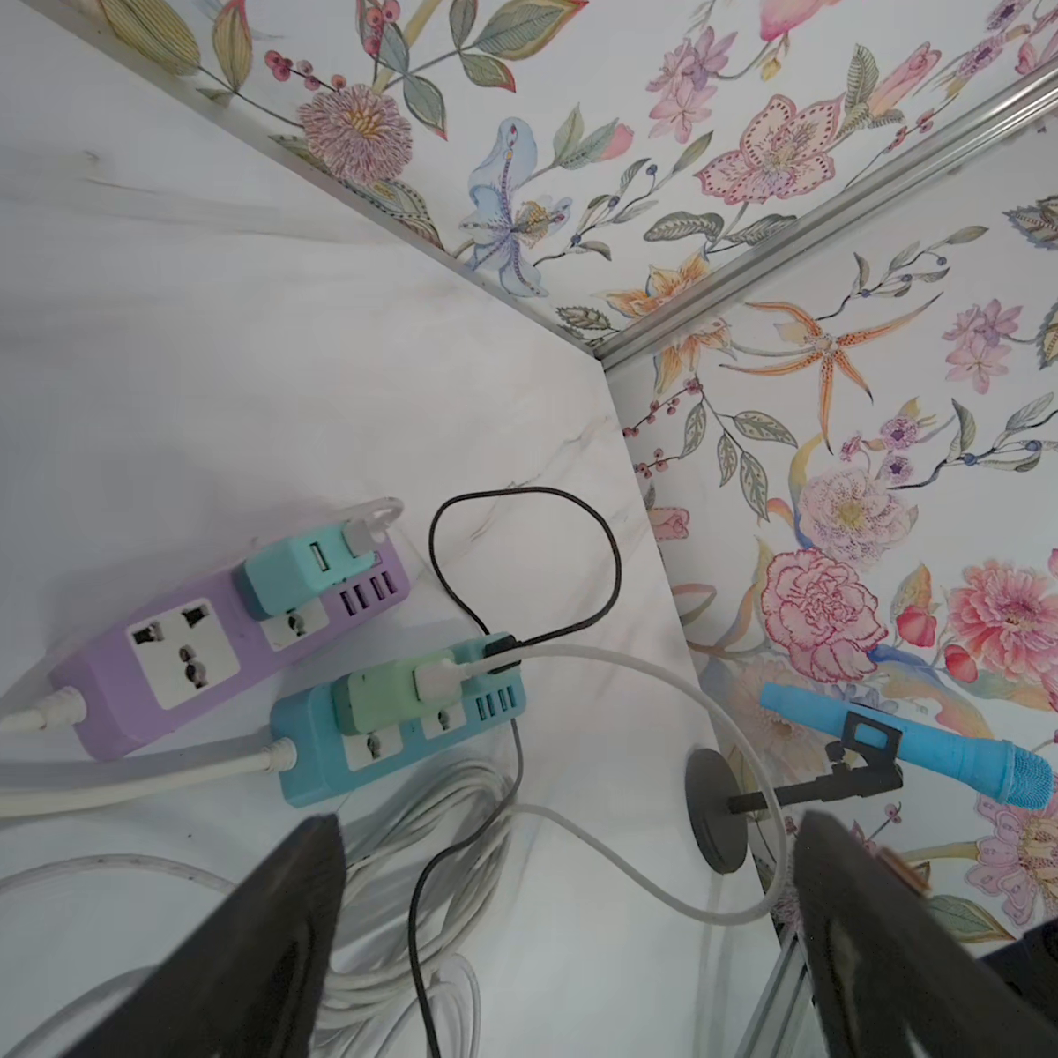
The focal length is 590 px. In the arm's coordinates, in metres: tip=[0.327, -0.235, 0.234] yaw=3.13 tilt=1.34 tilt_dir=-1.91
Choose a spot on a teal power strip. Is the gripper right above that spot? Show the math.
Teal power strip: at (342, 762)
Spot straight below the gripper: (32, 954)
Error right in the picture ≈ 0.077 m
Error up in the picture ≈ 0.073 m
Picture right, in the arm's axes = (cos(yaw), sin(yaw)) = (cos(3.13), sin(3.13)) = (-1.000, 0.012)
Picture up, in the arm's axes = (-sin(yaw), cos(yaw)) = (-0.012, -1.000)
Move = error right · picture right + error up · picture up = 0.077 · (-1.000, 0.012) + 0.073 · (-0.012, -1.000) = (-0.078, -0.072) m
Goal = tip + move = (0.327, -0.235) + (-0.078, -0.072) = (0.249, -0.307) m
Length of the move = √((-0.078)² + (-0.072)²) = 0.106 m
Lined up (within 0.02 m)? 0.106 ≥ 0.02, so no
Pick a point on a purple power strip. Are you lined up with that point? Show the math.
Purple power strip: at (189, 651)
Spot straight below the gripper: (32, 954)
Error right in the picture ≈ -0.002 m
Error up in the picture ≈ 0.093 m
Picture right, in the arm's axes = (cos(yaw), sin(yaw)) = (cos(3.13), sin(3.13)) = (-1.000, 0.012)
Picture up, in the arm's axes = (-sin(yaw), cos(yaw)) = (-0.012, -1.000)
Move = error right · picture right + error up · picture up = -0.002 · (-1.000, 0.012) + 0.093 · (-0.012, -1.000) = (0.001, -0.093) m
Goal = tip + move = (0.327, -0.235) + (0.001, -0.093) = (0.328, -0.328) m
Length of the move = √(0.001² + (-0.093)²) = 0.093 m
Lined up (within 0.02 m)? 0.093 ≥ 0.02, so no
